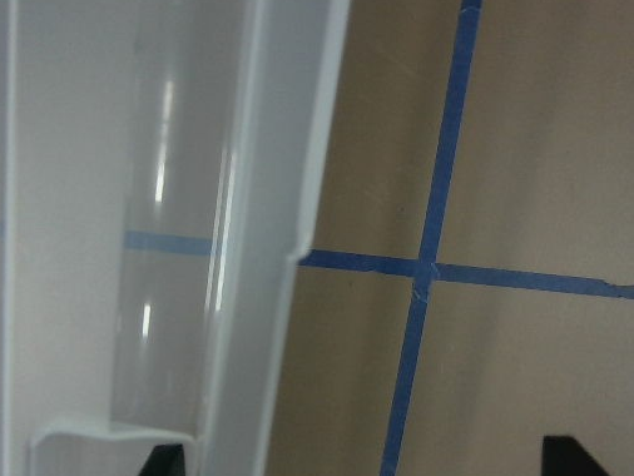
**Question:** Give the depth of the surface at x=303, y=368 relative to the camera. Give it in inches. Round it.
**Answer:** 13

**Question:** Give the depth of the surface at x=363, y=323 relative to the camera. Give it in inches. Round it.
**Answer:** 13

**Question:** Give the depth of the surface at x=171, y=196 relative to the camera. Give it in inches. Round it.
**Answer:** 12

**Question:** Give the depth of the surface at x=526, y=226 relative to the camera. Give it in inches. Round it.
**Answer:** 12

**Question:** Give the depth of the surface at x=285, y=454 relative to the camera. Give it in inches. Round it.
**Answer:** 14

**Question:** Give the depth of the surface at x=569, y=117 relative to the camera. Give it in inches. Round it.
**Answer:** 12

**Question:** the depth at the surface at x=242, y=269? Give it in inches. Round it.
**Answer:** 12

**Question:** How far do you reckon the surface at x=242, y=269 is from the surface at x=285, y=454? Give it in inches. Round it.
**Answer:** 5

